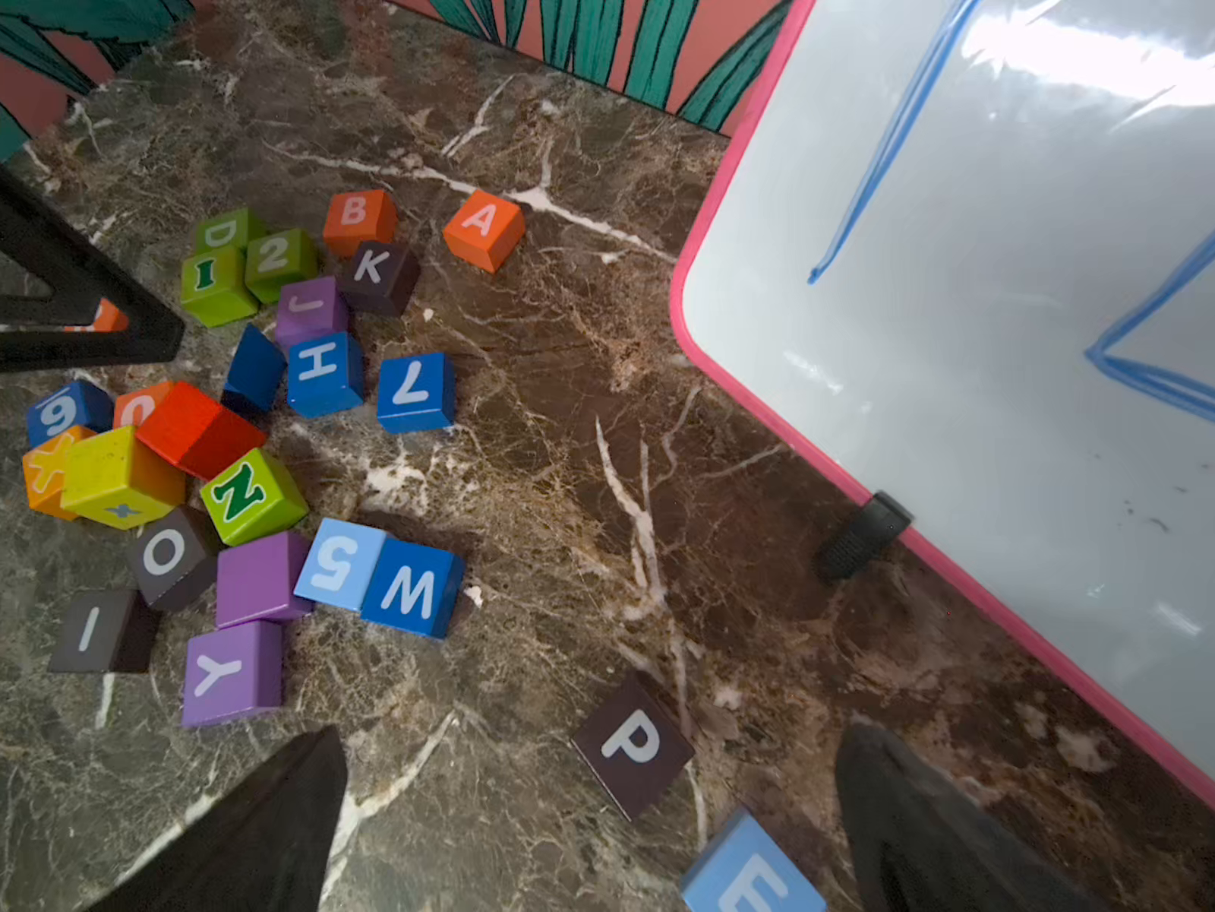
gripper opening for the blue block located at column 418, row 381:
3.3 cm
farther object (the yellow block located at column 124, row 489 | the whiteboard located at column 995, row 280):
The yellow block
